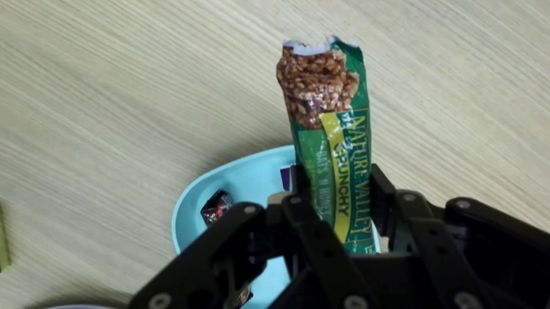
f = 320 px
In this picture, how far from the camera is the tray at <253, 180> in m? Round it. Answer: 0.31
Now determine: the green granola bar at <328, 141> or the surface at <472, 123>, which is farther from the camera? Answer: surface at <472, 123>
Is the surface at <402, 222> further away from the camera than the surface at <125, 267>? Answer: Nope.
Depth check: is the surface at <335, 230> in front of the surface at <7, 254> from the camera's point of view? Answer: Yep.
